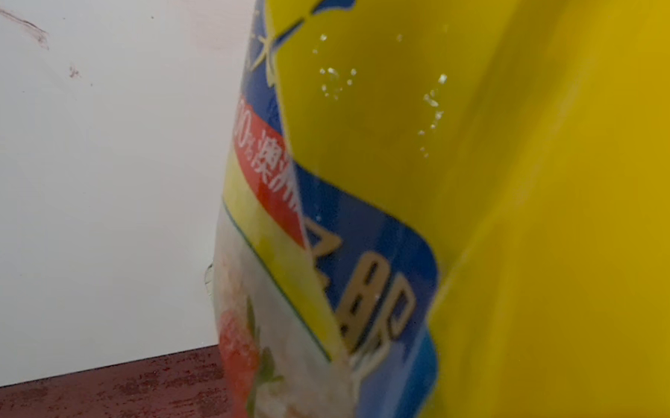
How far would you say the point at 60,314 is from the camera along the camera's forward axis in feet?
1.53

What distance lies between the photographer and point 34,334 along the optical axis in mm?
473

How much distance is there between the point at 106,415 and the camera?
0.59 m

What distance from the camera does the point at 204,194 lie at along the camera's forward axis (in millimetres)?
425

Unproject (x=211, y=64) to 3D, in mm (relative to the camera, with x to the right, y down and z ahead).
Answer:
(-77, -90, 340)

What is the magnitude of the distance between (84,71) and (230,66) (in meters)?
0.08

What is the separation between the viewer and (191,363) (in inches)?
26.11

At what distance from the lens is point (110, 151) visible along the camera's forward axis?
36.3cm

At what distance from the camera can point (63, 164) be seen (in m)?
0.36

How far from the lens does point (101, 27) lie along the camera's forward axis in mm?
299

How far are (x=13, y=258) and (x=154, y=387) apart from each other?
278 millimetres

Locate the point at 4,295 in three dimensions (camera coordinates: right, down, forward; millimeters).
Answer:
(-239, 57, 426)

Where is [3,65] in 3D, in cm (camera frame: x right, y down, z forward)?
(-17.4, -7.4, 29.8)

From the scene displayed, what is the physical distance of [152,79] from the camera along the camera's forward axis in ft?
1.10
